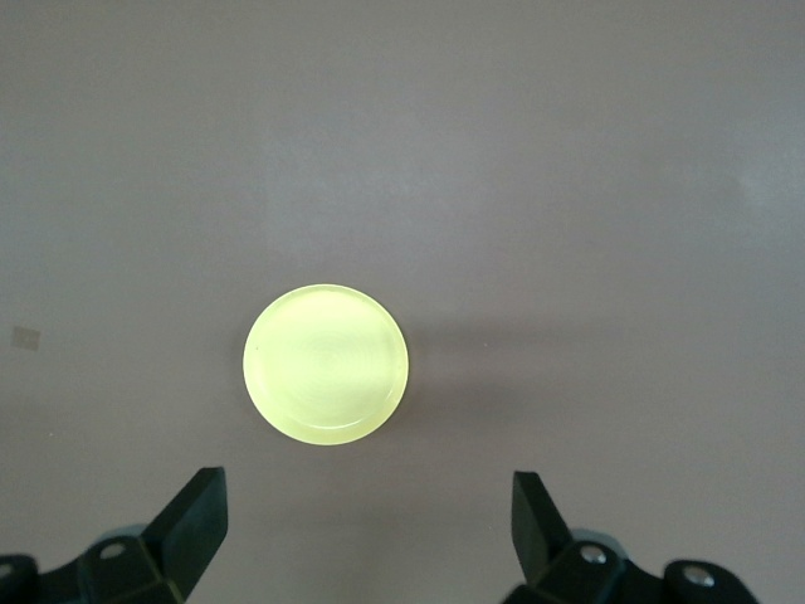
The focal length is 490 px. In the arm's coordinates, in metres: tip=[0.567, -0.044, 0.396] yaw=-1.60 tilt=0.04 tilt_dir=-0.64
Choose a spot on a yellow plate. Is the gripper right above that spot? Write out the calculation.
Yellow plate: at (325, 355)
Going straight down, the gripper lands at: (385, 327)
Error right in the image ≈ -0.070 m
Error up in the image ≈ -0.033 m
Image right, in the arm's axes = (cos(yaw), sin(yaw)) = (cos(-1.60), sin(-1.60)) = (-0.029, -1.000)
Image up, in the arm's axes = (-sin(yaw), cos(yaw)) = (1.000, -0.029)
Move = error right × image right + error up × image up = -0.070 × (-0.029, -1.000) + (-0.033) × (1.000, -0.029) = (-0.031, 0.071) m
Goal = tip + move = (0.567, -0.044) + (-0.031, 0.071) = (0.536, 0.027) m
Distance to move = √((-0.031)² + 0.071²) = 0.077 m
Lined up (within 0.02 m)? 0.077 ≥ 0.02, so no
